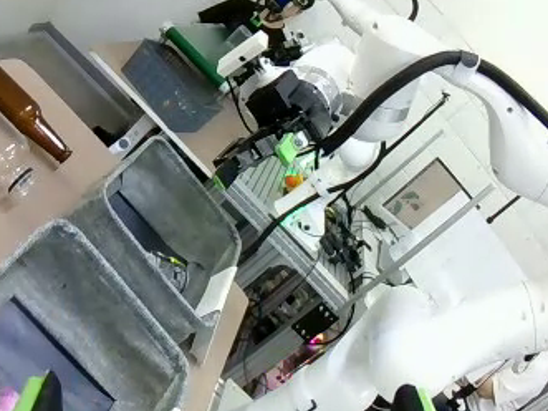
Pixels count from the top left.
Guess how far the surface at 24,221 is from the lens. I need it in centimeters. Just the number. 70.6
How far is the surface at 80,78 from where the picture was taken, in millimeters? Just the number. 3467
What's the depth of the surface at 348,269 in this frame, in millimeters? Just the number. 2174
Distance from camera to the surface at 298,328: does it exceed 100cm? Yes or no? yes
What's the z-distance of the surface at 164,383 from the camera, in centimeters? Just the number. 62.1
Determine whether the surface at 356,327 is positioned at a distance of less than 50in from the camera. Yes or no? yes
